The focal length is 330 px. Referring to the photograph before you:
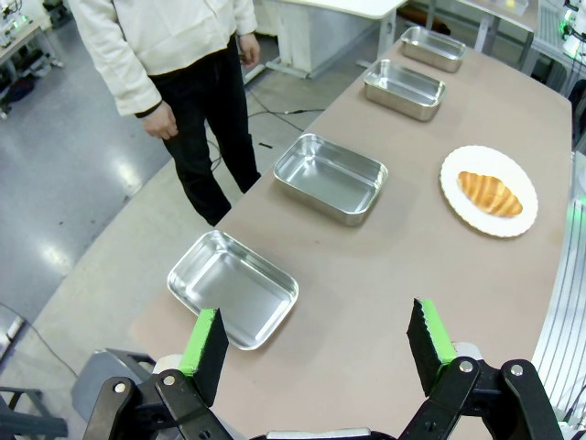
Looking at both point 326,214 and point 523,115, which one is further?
point 523,115

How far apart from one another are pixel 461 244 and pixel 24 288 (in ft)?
7.347

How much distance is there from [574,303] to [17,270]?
8.809ft

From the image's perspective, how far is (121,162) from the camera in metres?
1.972

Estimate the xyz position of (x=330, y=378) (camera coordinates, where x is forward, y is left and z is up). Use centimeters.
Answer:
(44.9, -5.6, -22.4)

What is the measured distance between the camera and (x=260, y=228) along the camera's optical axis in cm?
58.2

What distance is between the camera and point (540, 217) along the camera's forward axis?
553 millimetres

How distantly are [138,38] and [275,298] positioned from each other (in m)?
0.666

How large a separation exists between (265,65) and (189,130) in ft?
5.332

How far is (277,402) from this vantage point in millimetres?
434

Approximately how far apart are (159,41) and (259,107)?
4.831ft

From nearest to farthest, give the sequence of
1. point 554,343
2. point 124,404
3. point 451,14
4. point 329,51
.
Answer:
point 124,404, point 554,343, point 329,51, point 451,14

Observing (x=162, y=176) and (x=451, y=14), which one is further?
(x=451, y=14)

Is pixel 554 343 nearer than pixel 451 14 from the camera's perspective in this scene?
Yes

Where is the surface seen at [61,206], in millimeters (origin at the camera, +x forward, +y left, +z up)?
(1843, 1542, 121)

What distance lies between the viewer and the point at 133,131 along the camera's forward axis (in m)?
2.118

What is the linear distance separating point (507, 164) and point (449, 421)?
2.325 ft

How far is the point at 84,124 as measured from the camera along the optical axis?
225.2 cm

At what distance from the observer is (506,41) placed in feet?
8.446

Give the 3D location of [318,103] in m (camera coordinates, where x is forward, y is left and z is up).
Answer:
(2.099, -0.167, 0.805)

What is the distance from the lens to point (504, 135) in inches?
26.38

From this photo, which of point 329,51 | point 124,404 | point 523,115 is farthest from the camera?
point 329,51

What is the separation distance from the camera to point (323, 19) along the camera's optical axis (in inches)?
79.67
